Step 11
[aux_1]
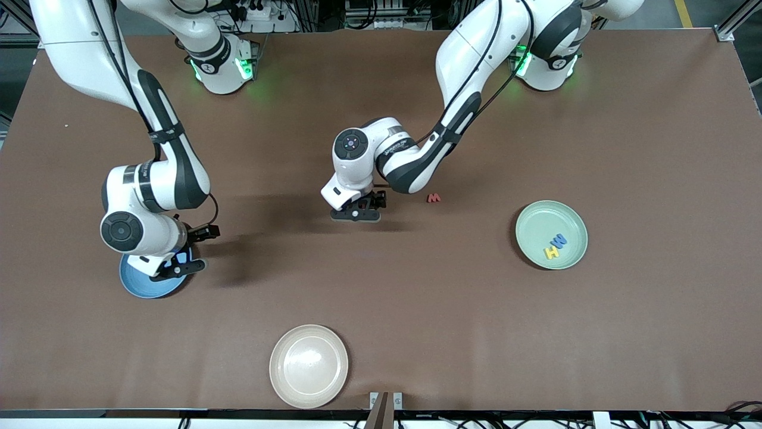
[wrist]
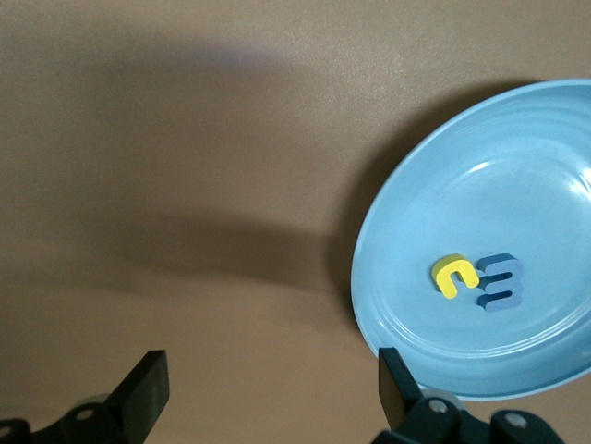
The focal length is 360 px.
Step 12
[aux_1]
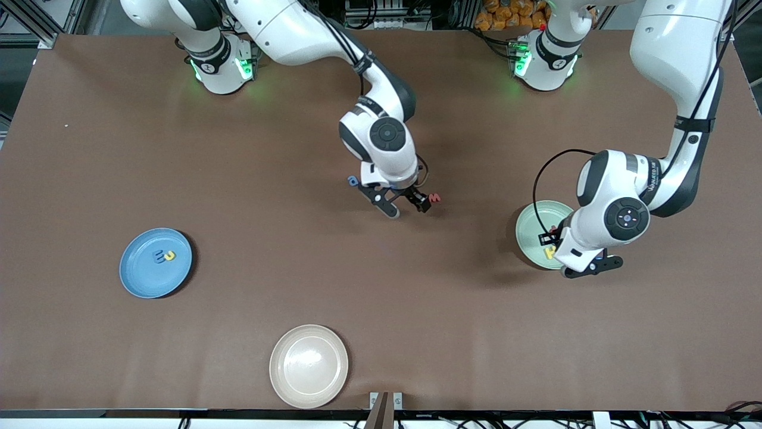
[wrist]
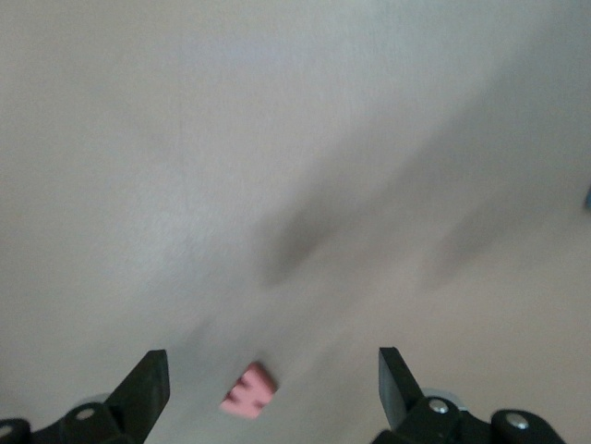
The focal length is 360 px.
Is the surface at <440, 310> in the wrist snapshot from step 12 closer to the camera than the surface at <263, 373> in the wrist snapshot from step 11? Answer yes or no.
yes
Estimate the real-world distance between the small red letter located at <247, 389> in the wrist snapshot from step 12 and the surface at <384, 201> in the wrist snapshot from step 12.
~14.4 cm
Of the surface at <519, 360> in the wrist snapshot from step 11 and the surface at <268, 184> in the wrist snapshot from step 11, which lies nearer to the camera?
the surface at <268, 184> in the wrist snapshot from step 11
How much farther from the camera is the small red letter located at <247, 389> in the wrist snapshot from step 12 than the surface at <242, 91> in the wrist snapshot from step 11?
4.7 cm
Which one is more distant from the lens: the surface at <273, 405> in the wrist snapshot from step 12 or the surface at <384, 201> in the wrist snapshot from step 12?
the surface at <273, 405> in the wrist snapshot from step 12
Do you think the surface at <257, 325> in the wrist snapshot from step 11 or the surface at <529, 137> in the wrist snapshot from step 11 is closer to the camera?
the surface at <529, 137> in the wrist snapshot from step 11
